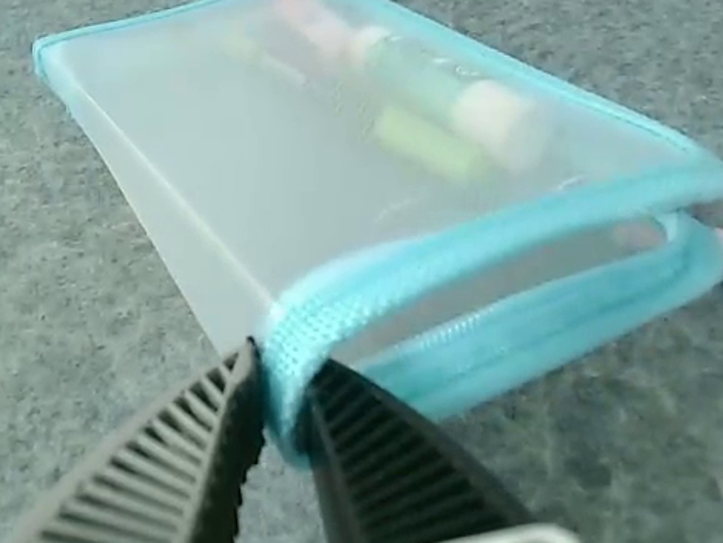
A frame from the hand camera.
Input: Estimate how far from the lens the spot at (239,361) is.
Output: Approx. 4.7 in.
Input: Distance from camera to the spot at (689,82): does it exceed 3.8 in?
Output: Yes.
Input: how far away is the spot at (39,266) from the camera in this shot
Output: Approx. 8.8 in.
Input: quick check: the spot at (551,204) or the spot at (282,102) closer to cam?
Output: The spot at (551,204).
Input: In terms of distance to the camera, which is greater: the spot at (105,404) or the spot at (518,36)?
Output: The spot at (518,36).
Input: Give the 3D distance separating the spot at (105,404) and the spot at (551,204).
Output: Approx. 5.3 in.
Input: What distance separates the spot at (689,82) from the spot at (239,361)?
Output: Approx. 7.0 in.
